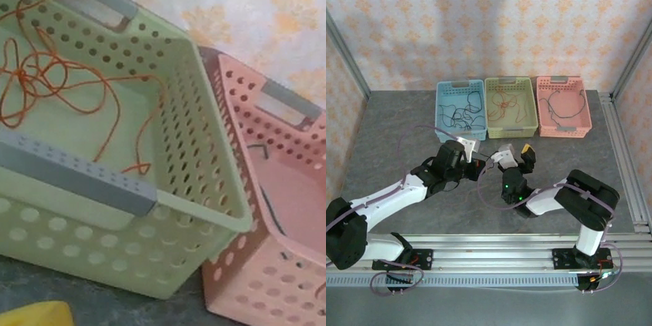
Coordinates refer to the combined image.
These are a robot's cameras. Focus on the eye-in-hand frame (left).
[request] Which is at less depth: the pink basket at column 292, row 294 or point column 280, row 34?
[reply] the pink basket at column 292, row 294
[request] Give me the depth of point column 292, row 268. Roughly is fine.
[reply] approx. 30 cm
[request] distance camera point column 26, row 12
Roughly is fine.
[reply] approx. 47 cm
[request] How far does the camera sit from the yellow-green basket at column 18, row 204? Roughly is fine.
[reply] approx. 26 cm
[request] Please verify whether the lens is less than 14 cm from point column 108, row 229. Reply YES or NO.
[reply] NO
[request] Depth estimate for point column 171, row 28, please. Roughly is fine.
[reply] approx. 49 cm
